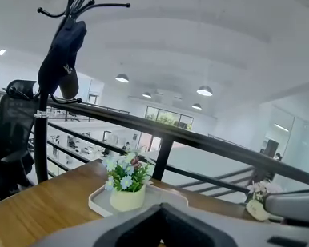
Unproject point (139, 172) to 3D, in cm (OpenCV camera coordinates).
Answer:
(-4.3, 13.8, 32.3)

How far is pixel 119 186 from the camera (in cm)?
29.2

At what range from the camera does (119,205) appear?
0.972 ft

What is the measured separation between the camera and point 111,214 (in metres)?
0.27

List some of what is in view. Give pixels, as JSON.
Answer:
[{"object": "flower", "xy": [127, 179]}]

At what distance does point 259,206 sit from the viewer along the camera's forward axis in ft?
1.21

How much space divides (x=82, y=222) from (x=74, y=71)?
0.52 m

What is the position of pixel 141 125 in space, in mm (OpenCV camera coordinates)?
(-75, 8, 683)

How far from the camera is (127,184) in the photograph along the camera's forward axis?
276 millimetres

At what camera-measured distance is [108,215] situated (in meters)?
0.27

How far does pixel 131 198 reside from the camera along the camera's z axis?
30.1cm
